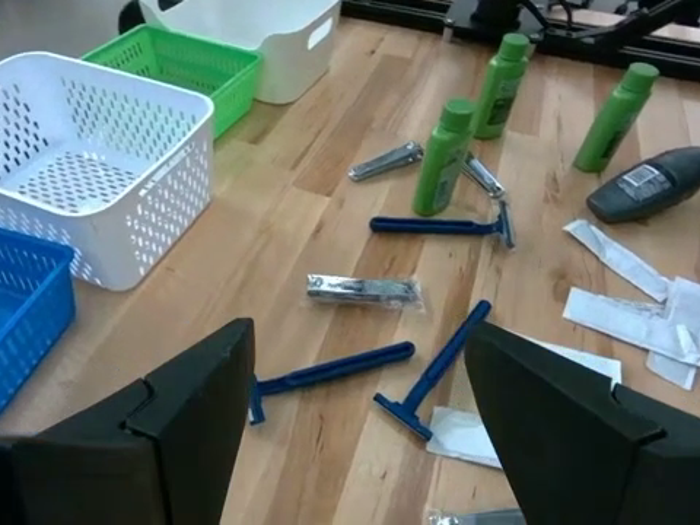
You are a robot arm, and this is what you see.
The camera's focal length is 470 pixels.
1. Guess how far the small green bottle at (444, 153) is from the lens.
36.1 cm
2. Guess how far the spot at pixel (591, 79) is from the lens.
60.1 cm
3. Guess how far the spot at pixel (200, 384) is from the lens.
7.2 cm
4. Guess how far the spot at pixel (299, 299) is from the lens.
33.8 cm
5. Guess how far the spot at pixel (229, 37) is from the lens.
60.0 cm
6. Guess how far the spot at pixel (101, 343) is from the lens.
30.0 cm
